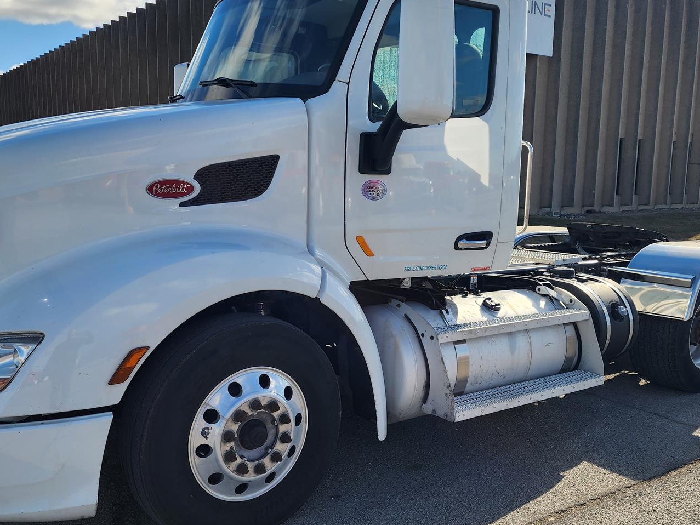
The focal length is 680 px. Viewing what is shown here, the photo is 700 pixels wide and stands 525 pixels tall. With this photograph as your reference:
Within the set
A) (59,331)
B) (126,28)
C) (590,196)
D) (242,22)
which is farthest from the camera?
(126,28)

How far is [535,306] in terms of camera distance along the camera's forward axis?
15.2 feet

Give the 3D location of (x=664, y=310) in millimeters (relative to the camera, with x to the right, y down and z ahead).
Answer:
(2466, 382, 5367)

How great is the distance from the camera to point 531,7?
65.3 ft

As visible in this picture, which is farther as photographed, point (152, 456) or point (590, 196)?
point (590, 196)

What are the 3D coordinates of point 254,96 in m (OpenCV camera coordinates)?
(-0.50, -0.87, 3.60)

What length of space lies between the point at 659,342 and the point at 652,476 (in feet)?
5.73

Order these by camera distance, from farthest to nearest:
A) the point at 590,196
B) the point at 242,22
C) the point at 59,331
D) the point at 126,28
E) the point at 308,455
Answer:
the point at 126,28 → the point at 590,196 → the point at 242,22 → the point at 308,455 → the point at 59,331

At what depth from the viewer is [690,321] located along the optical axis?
532cm

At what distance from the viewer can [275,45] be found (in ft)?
12.2

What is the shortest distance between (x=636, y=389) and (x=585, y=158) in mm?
20709

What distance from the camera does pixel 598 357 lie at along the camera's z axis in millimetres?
4739

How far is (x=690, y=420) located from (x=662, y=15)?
2686cm

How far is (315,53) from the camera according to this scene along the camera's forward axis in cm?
358

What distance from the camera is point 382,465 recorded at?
4.05 meters

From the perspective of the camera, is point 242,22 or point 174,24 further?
point 174,24

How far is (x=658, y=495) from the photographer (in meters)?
3.69

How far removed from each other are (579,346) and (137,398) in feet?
10.5

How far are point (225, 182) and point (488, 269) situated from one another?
1863 mm

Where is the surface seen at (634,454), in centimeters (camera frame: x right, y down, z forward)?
(178, 120, 426)

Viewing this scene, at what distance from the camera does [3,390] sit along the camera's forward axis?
2557 mm

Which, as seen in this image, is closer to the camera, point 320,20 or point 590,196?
point 320,20

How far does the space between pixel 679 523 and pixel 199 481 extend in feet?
7.70
